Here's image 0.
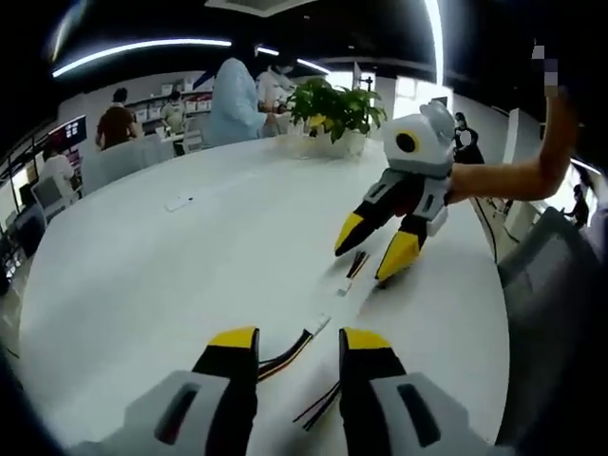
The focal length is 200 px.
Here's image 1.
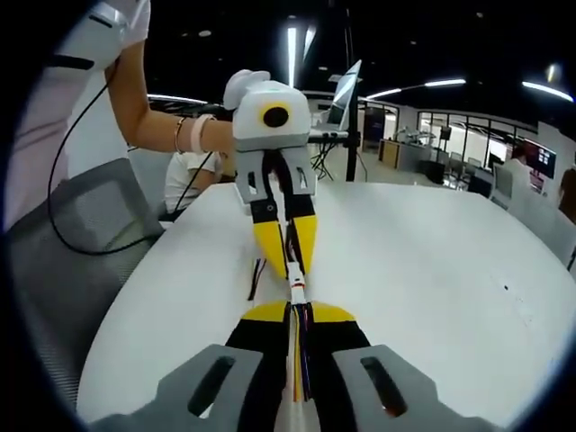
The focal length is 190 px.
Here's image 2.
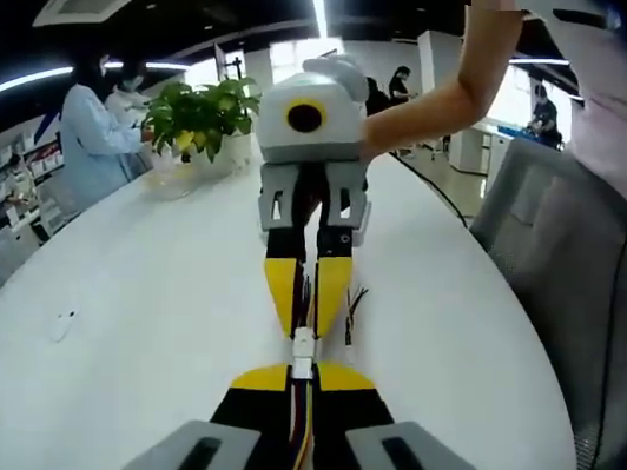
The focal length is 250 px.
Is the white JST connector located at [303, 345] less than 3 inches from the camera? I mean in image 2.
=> no
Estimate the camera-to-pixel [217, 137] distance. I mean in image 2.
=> 22.9 inches.
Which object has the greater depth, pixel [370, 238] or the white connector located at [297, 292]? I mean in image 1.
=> Pixel [370, 238], I'd say.
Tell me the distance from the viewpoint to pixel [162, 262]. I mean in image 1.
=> I'd say 9.1 inches.
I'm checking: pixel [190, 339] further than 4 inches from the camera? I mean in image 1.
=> yes
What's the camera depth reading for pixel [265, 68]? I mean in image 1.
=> I'd say 142.3 inches.
